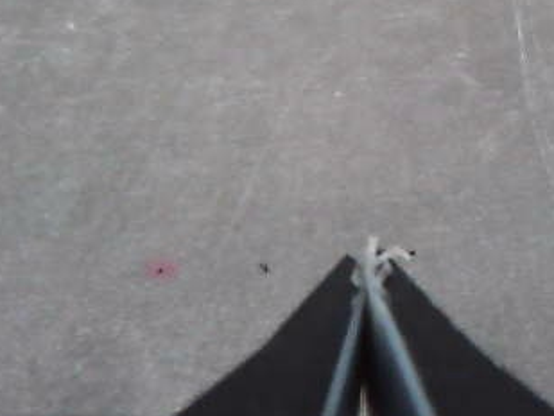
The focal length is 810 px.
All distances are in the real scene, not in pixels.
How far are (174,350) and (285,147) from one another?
111 mm

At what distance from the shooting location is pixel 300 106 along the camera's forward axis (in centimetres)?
37.4

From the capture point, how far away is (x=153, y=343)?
277 millimetres

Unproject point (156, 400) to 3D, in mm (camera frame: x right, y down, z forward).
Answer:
(-36, 58, 260)

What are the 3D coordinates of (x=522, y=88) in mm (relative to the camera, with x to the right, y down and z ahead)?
(116, -56, 371)

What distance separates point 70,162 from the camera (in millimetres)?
353

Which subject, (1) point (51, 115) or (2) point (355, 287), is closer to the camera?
(2) point (355, 287)

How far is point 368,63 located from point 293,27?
2.22 inches

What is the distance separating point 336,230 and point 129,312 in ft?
0.259

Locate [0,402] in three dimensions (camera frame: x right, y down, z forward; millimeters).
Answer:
(-82, 58, 265)

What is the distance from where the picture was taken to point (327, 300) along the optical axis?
112 millimetres

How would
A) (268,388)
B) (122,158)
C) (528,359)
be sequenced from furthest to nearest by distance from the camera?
(122,158)
(528,359)
(268,388)

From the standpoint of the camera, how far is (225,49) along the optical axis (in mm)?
417

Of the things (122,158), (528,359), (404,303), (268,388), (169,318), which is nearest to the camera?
(268,388)

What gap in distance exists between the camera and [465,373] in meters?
0.091

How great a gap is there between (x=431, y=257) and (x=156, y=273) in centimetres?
9.9

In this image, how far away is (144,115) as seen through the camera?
0.376 metres

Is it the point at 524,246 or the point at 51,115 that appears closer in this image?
the point at 524,246

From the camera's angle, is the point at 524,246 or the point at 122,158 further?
the point at 122,158

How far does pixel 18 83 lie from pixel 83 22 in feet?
0.207

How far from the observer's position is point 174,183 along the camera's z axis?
0.338 meters

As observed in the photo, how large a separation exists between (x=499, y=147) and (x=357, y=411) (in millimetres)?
243

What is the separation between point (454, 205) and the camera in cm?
31.4
